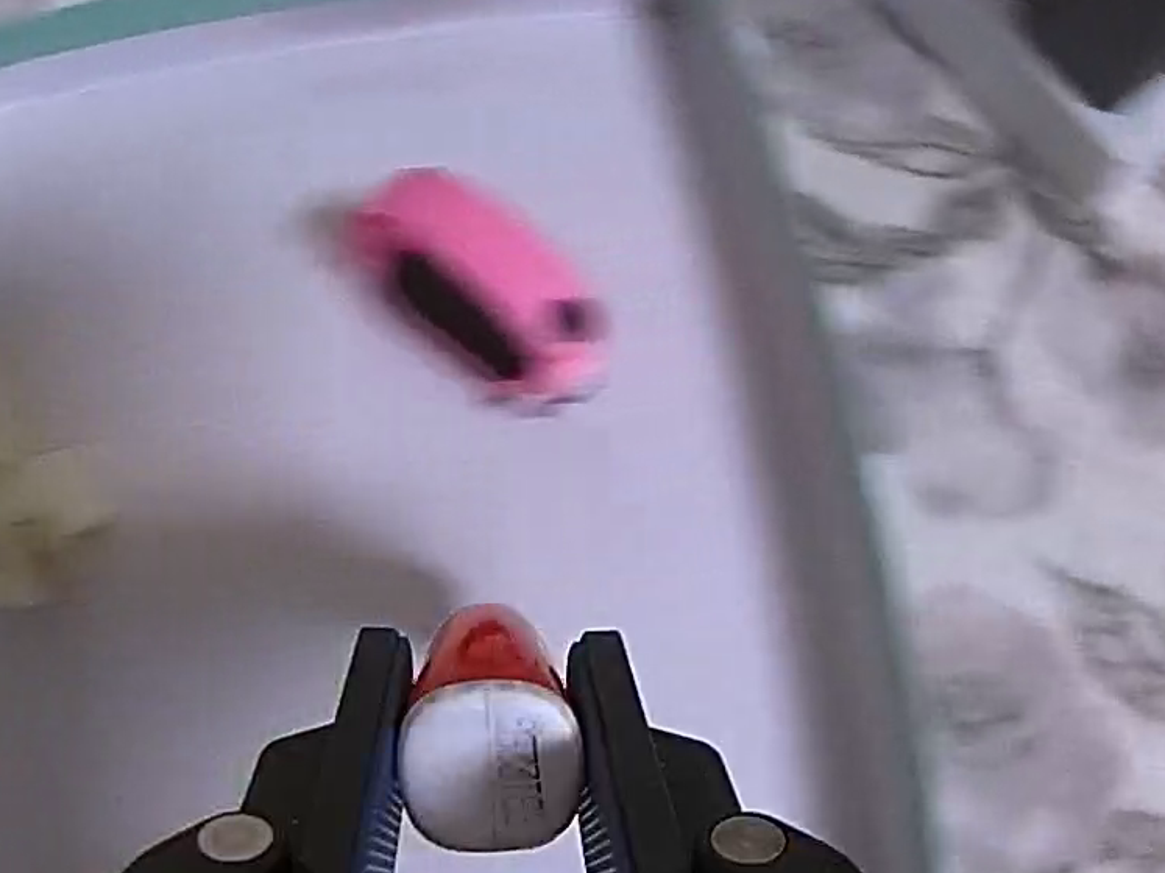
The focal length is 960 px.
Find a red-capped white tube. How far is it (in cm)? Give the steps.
Position in the image: (493, 747)
Opposite edges: (401, 729), (579, 729)
Span in the image = 579 − 401 = 178 px
Actual span ≈ 1.9 cm
Depth = focal length × actual span / span in the image = 960 × 1.9 / 178 = 10.2 cm
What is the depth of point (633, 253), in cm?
23.2
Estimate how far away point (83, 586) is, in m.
0.20
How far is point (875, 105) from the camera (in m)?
0.25
